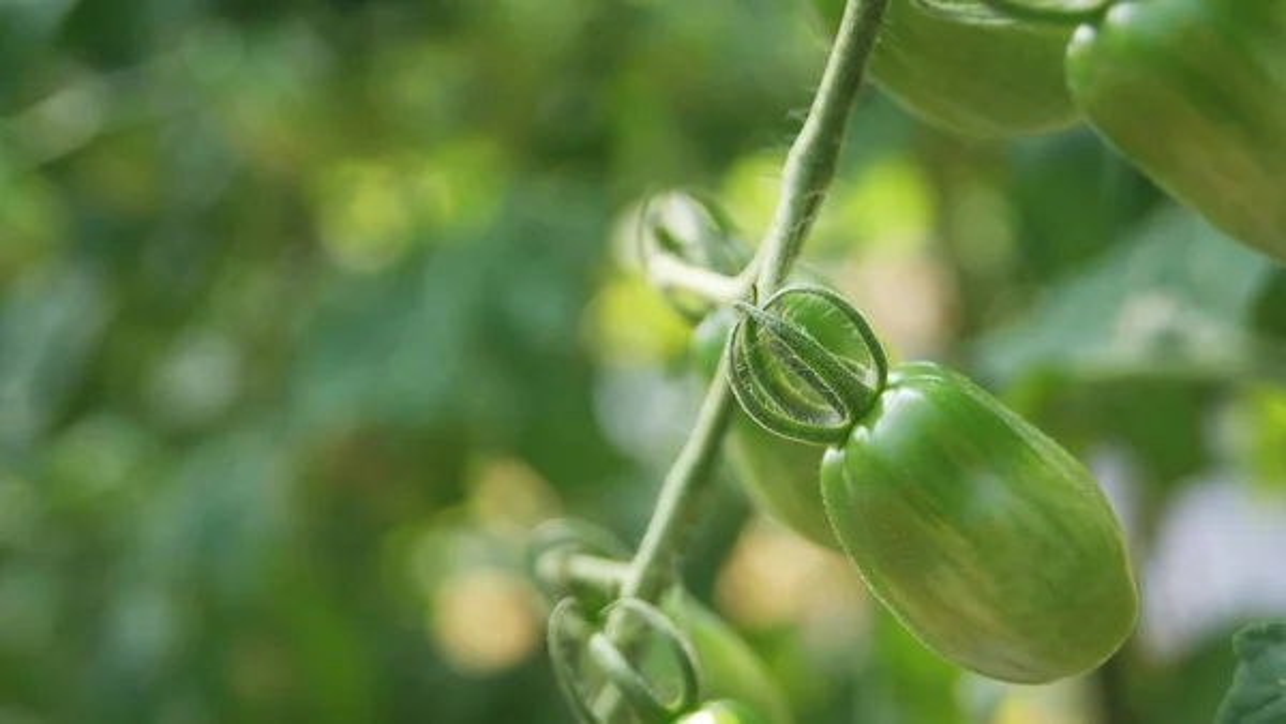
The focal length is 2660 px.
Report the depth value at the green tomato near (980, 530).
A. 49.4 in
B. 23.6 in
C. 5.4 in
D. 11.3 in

D

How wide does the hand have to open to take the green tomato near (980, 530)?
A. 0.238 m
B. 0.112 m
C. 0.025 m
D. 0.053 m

C

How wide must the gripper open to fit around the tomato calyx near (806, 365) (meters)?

0.018 m

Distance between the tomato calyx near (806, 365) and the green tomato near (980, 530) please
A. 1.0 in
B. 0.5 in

A

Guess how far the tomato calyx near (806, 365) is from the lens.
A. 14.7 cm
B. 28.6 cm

B

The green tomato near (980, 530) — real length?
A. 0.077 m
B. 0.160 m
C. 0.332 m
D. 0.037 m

D

